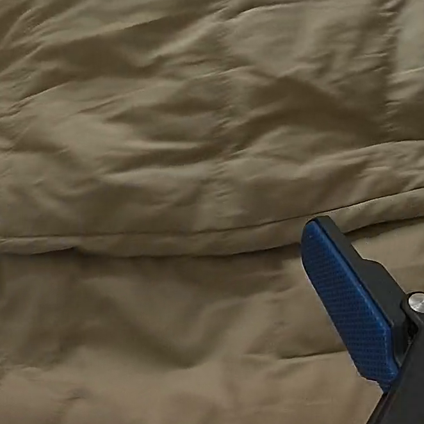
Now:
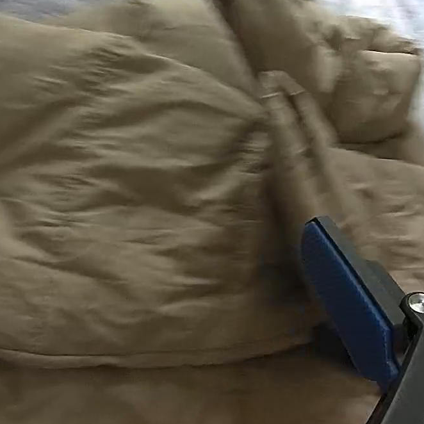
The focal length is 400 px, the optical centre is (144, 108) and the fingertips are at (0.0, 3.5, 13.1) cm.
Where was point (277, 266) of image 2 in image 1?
[280, 117]
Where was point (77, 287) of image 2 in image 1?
[26, 164]
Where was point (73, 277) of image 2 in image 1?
[25, 156]
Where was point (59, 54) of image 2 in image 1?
out of view
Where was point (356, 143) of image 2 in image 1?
out of view
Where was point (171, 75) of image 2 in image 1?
out of view
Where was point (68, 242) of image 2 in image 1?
[17, 124]
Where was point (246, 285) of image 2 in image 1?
[240, 146]
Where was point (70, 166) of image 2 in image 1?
[21, 61]
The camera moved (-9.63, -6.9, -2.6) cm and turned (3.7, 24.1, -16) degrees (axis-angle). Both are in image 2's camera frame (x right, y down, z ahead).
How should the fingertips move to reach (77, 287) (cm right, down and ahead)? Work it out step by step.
Match in image 1: (26, 164)
Lens distortion: noticeable, but triangulation still works here
Corrected for the turn = (26, 164) rotated by (-3.7, -24.1, 16) degrees = (-218, 137)
Disparity in x = -218 − 77 = -295 px
Pixels from centre = -218 − 144 = -362 px
Depth = (focal length × move right − pixels from centre × move ahead) / disparity = (400 × (-9.63) − (-362) × (-2.6)) / (-295) = (-3852 − 941.2) / (-295) = -4793.2 / (-295) = 16.2 cm
Right of the camera ≈ -3.0 cm
Down from the camera ≈ 7.9 cm
Offset = (right, down, depth) − fingertips = (-3.0, 7.9, 16.2) − (0.0, 3.5, 13.1) = (-3.0, 4.4, 3.1) cm
If I closed now, would that point be between the fingertips? no
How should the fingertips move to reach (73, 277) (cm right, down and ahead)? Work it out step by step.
Match in image 1: (25, 156)
Lens distortion: noticeable, but triangulation still works here
Corrected for the turn = (25, 156) rotated by (-3.7, -24.1, 16) degrees = (-216, 126)
Disparity in x = -216 − 73 = -289 px
Pixels from centre = -216 − 144 = -360 px
Depth = (focal length × move right − pixels from centre × move ahead) / disparity = (400 × (-9.63) − (-360) × (-2.6)) / (-289) = (-3852 − 936) / (-289) = -4788 / (-289) = 16.6 cm
Right of the camera ≈ -3.1 cm
Down from the camera ≈ 7.6 cm
Offset = (right, down, depth) − fingertips = (-3.1, 7.6, 16.6) − (0.0, 3.5, 13.1) = (-3.1, 4.1, 3.5) cm
If I closed now, would that point be between the fingertips? no
